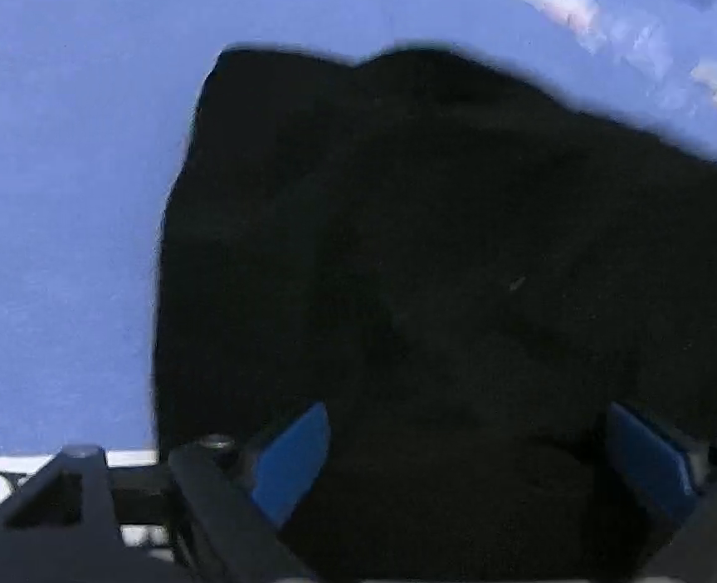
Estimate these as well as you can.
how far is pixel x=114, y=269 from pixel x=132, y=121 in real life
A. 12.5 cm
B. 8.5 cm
B. 8.5 cm
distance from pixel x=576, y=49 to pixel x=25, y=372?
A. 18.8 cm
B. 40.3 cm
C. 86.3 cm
B. 40.3 cm
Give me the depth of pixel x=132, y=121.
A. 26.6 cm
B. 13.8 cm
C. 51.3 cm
A. 26.6 cm
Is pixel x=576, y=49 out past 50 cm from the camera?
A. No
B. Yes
A. No
